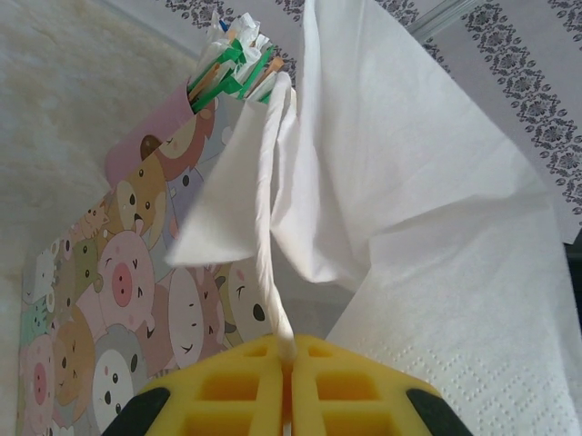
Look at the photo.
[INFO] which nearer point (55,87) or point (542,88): point (55,87)
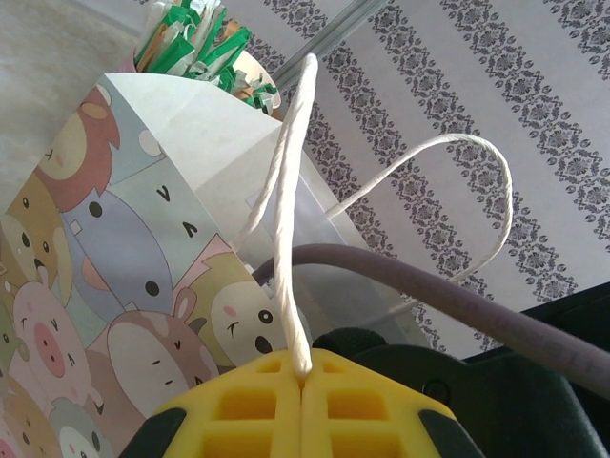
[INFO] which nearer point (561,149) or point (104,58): point (104,58)
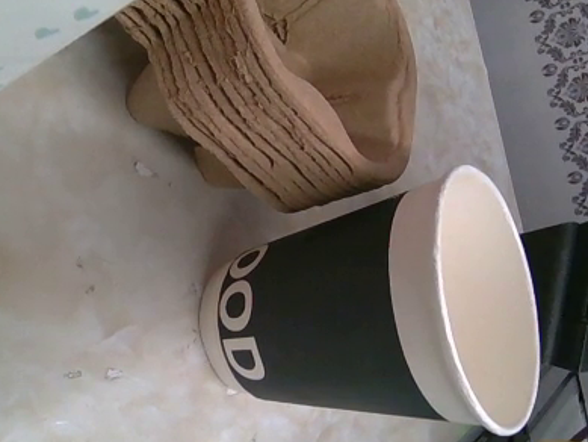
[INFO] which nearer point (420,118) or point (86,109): point (86,109)
